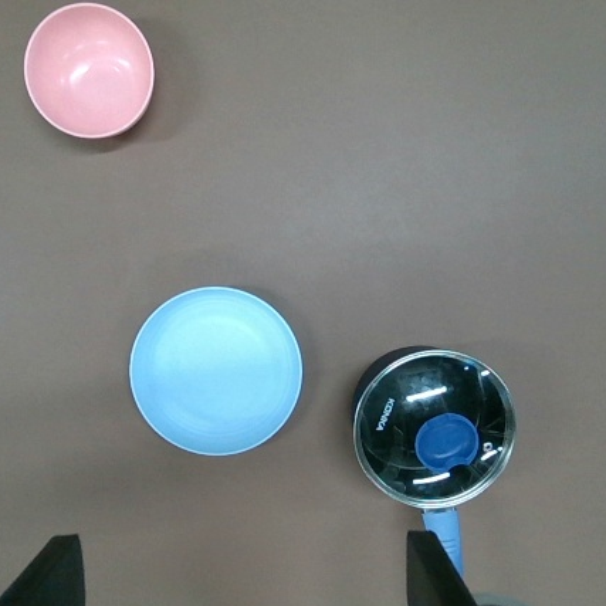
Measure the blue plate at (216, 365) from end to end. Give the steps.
True span ≈ 19.9 cm
Opposite edges: (129, 371), (301, 371)
Span in pixels = 301 - 129 = 172 px
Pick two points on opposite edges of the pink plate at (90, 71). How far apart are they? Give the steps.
True span ≈ 13.8 cm
Opposite edges: (24, 70), (153, 70)
Span in pixels = 153 - 24 = 129 px
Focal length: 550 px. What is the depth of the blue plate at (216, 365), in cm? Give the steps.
Distance = focal length · true span / span in pixels = 550 · 19.9 / 172 = 63.6 cm
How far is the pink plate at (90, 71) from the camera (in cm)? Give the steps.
Distance = focal length · true span / span in pixels = 550 · 13.8 / 129 = 58.8 cm
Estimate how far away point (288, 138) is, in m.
0.626
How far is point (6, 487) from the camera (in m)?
0.680
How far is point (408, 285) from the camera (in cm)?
64.5
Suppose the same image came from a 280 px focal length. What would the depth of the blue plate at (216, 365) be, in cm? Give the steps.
Distance = focal length · true span / span in pixels = 280 · 19.9 / 172 = 32.4 cm
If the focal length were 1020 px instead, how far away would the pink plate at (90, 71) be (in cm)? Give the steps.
Distance = focal length · true span / span in pixels = 1020 · 13.8 / 129 = 109.1 cm
